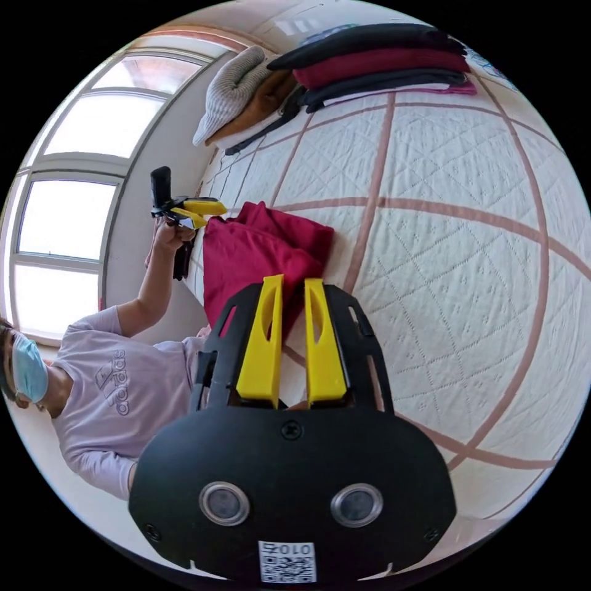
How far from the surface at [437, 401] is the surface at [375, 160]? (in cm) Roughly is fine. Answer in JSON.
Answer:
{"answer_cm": 28}
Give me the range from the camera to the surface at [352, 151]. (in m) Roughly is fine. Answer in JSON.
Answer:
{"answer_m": 0.19}
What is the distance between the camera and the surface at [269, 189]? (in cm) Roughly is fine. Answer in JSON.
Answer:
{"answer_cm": 31}
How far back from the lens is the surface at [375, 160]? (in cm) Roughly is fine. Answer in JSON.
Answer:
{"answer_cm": 16}
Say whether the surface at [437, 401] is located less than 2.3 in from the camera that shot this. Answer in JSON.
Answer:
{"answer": false}
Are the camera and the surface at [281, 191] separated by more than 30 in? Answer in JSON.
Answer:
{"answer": false}
